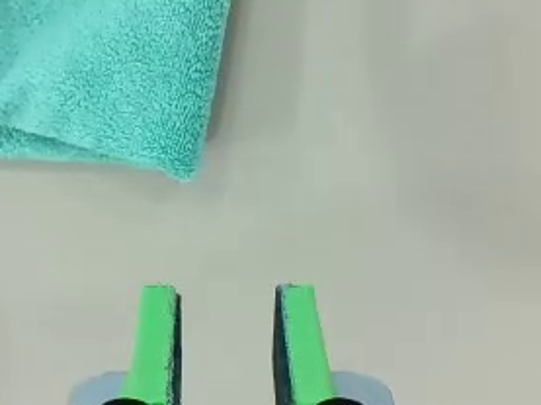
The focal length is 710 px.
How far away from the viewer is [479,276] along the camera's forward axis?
0.346m

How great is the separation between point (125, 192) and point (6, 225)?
71mm

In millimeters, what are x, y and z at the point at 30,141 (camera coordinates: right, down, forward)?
(-117, -29, 332)

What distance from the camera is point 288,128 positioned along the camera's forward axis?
33.4 cm

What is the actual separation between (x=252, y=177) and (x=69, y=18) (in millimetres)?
115

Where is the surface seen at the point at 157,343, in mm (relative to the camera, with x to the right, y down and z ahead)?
(-20, 26, 126)

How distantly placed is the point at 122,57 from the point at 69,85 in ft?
0.093

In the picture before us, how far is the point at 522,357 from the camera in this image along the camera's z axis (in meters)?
0.357

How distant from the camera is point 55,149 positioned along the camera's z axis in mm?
331

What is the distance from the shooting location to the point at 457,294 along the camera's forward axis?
349 millimetres

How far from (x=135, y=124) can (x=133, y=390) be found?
0.210 m

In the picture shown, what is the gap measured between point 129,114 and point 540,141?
0.634ft

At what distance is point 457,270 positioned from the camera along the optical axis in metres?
0.346

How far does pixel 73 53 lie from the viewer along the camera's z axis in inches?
12.24

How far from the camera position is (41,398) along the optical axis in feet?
1.280

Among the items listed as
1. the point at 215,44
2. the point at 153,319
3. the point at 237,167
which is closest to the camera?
the point at 153,319

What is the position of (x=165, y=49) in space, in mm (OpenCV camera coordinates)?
(-46, -67, 306)

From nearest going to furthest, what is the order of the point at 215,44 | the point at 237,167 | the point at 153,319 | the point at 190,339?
the point at 153,319
the point at 215,44
the point at 237,167
the point at 190,339

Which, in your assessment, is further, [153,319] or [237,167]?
[237,167]

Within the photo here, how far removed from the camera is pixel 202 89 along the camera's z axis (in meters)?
0.309

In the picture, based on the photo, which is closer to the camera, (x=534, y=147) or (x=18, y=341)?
(x=534, y=147)

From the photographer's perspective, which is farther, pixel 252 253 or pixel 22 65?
pixel 252 253

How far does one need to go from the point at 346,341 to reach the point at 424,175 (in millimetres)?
95
